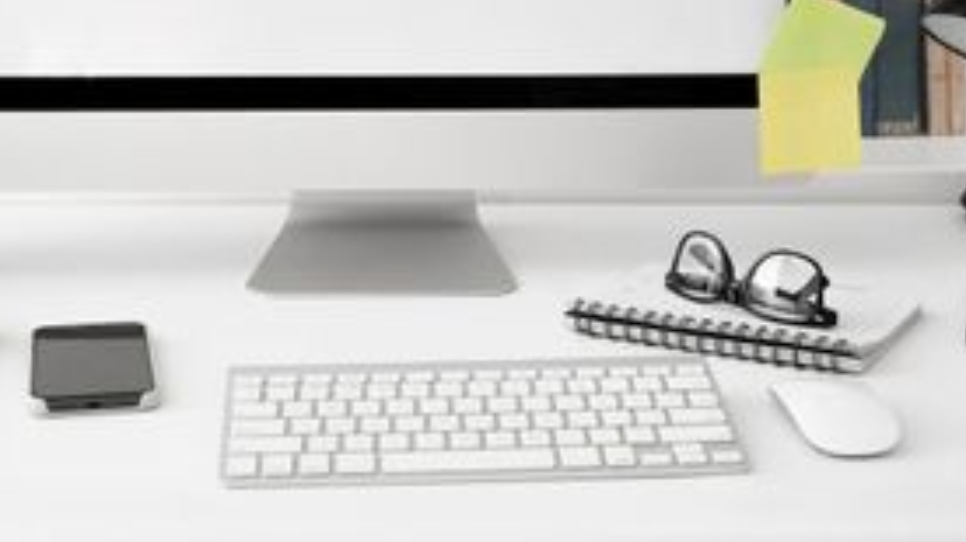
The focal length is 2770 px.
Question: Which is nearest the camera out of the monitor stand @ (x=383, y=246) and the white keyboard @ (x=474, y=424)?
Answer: the white keyboard

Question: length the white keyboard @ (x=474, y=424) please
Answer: 28.9 cm

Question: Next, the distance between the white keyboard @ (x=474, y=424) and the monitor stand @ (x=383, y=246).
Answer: 35.5 cm

